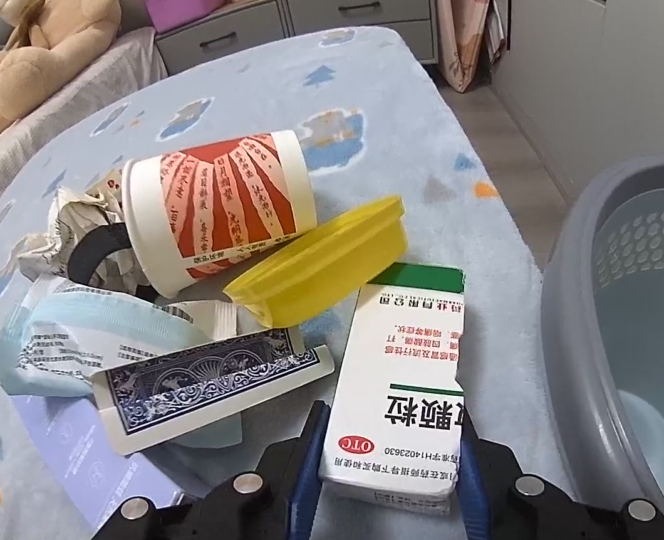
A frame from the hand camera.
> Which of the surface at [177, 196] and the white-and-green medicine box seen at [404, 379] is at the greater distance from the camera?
The surface at [177, 196].
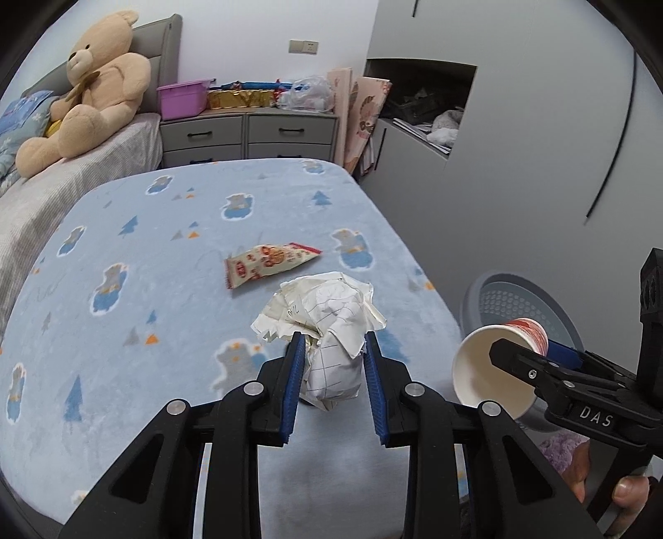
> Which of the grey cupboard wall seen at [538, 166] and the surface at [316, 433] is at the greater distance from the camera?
The grey cupboard wall seen at [538, 166].
